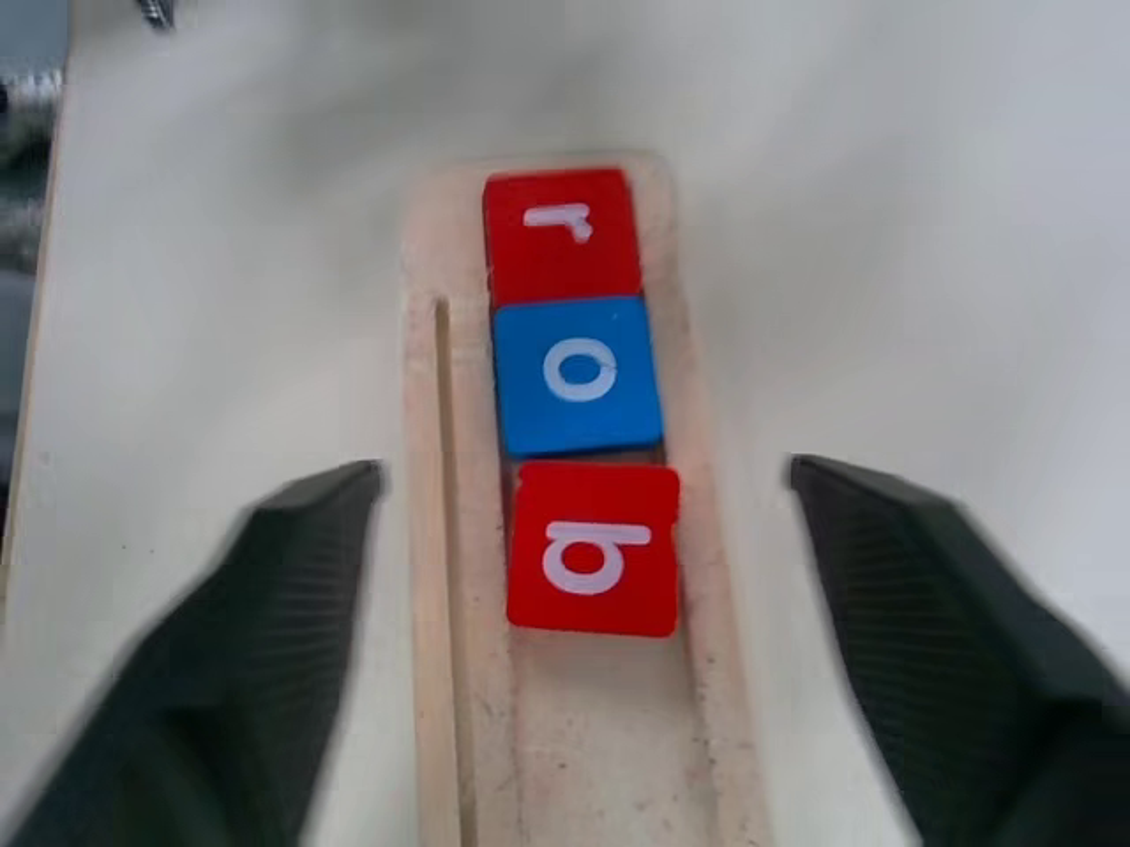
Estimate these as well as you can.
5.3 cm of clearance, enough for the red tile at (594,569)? yes
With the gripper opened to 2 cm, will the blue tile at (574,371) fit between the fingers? no
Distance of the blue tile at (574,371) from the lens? The distance from the camera to the blue tile at (574,371) comes out to 13.8 cm.
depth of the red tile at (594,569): The scene depth at the red tile at (594,569) is 12.3 cm.
